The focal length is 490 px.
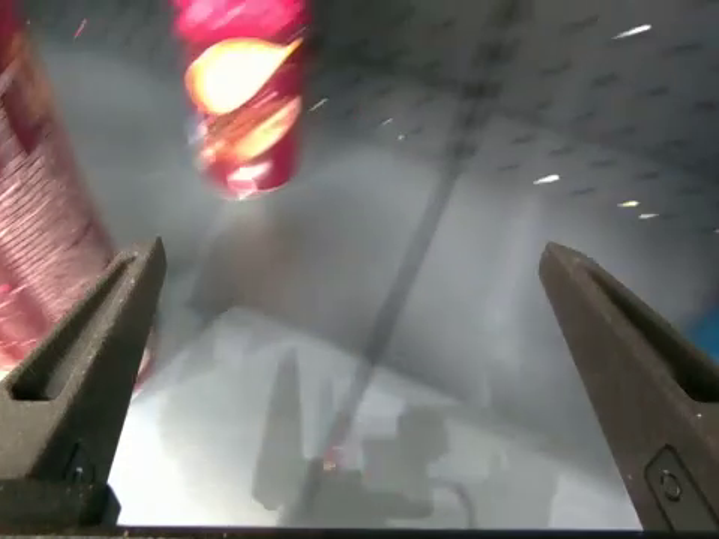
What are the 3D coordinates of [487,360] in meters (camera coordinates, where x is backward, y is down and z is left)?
(-0.288, 0.052, -0.073)

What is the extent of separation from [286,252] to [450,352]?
120 mm

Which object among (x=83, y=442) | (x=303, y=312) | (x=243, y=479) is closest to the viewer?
(x=83, y=442)

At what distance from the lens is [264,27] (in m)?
0.231

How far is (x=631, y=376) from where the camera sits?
0.091 meters

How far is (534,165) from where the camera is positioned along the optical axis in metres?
0.335

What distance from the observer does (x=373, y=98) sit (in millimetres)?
343

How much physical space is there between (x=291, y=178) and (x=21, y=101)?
0.236 meters

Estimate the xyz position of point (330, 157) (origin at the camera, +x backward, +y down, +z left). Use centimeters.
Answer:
(-36.7, -8.4, 2.3)

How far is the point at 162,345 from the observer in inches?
10.56

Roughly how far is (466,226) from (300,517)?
21.6 cm

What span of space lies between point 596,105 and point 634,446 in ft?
0.811

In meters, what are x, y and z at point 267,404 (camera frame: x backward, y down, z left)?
(-0.254, 0.071, 0.049)

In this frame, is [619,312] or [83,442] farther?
[619,312]

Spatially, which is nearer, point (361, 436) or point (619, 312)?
point (619, 312)

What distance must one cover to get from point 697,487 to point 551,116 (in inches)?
10.59

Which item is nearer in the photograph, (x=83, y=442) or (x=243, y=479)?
(x=83, y=442)

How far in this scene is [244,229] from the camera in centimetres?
32.8

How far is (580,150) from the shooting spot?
0.311 meters

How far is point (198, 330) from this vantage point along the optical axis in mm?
277

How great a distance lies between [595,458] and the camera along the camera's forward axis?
261 millimetres

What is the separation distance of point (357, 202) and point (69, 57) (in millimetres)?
302

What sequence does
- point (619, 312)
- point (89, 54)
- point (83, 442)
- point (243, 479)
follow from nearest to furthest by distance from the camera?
point (83, 442) → point (619, 312) → point (243, 479) → point (89, 54)
